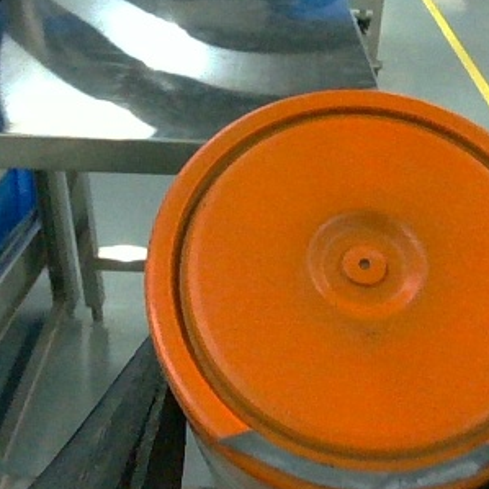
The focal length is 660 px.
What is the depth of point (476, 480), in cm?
6.2
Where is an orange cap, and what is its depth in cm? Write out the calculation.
Location: (370, 282)
Edge pixels: (369, 92), (369, 471)
Span in pixels = 471 − 92 = 379 px
True span ≈ 3.8 cm
Distance = focal length × true span / span in pixels = 660 × 3.8 / 379 = 6.6 cm
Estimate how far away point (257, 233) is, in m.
0.067
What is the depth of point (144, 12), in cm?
98.1
